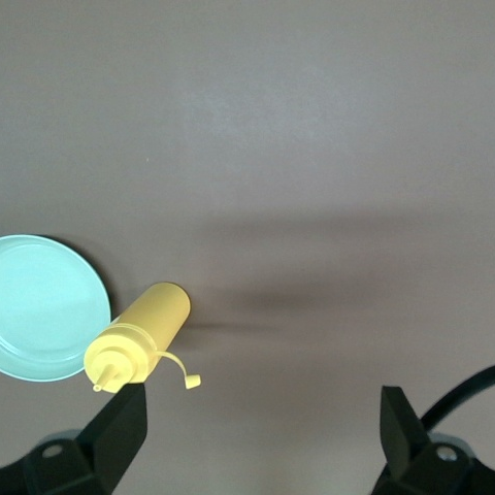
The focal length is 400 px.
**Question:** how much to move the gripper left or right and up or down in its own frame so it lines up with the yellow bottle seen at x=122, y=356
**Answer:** Left 14.3 cm, then down 6.0 cm.

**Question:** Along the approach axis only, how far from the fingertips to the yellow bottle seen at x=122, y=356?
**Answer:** ~19.2 cm.

